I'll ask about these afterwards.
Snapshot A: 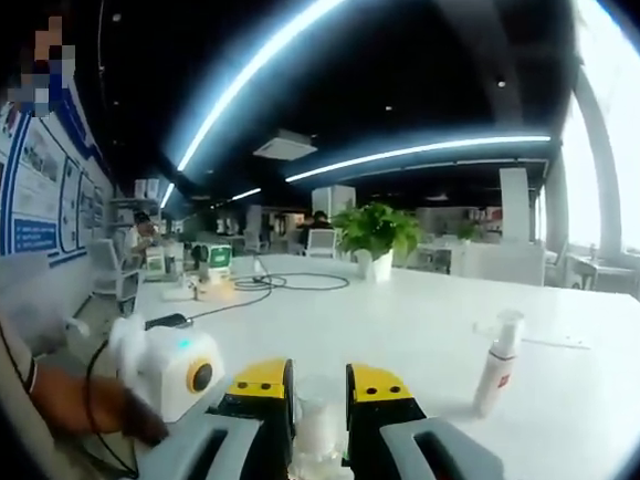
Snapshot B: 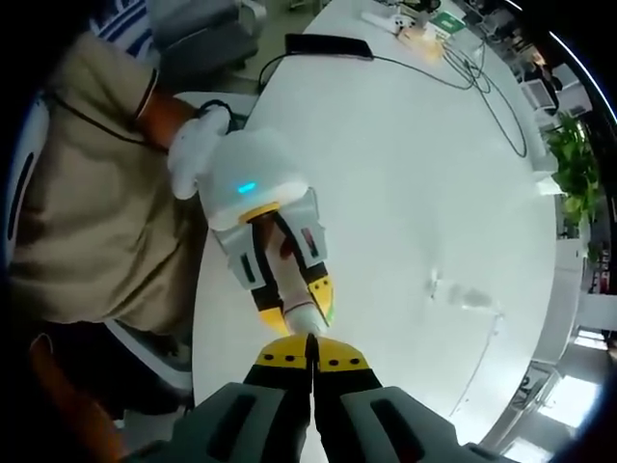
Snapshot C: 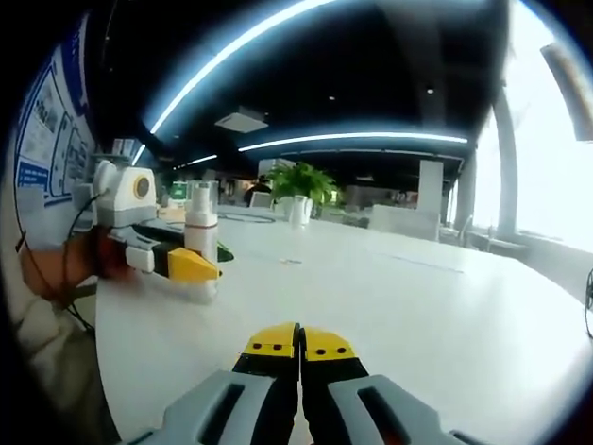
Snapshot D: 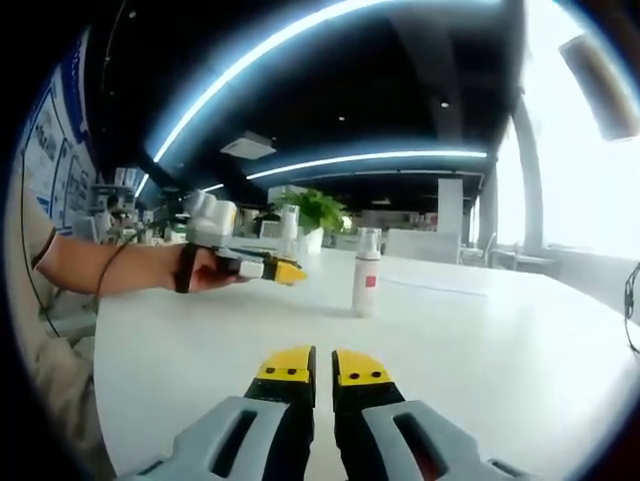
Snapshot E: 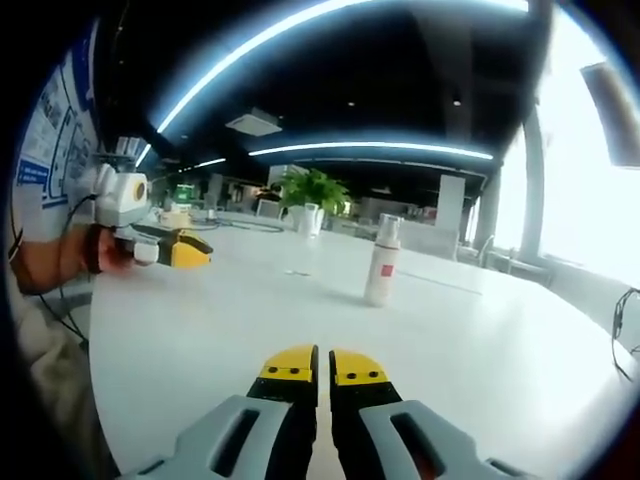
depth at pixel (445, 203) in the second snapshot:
277 mm
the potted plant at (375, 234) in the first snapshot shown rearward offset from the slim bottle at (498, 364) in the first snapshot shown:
670 mm
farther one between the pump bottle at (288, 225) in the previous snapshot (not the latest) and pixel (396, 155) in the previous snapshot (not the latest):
pixel (396, 155) in the previous snapshot (not the latest)
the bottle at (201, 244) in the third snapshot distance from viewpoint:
166 mm
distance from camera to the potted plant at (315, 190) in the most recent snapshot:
913 mm
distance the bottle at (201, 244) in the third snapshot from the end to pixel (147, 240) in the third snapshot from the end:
60 mm
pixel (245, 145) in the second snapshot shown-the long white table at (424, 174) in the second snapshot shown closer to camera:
pixel (245, 145) in the second snapshot shown
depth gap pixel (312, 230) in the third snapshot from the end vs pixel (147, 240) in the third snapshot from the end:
697 mm
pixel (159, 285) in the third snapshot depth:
189 mm
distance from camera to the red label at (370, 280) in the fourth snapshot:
277 mm
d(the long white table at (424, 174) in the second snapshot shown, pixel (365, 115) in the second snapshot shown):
125 mm
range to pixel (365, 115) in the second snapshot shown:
257 mm
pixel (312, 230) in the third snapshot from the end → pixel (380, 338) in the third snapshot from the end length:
710 mm
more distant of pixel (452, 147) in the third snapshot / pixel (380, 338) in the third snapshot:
pixel (452, 147) in the third snapshot
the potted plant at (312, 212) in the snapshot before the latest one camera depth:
926 mm
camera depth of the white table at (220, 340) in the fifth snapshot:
143 mm
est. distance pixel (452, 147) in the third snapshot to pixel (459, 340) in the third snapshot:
4841 mm
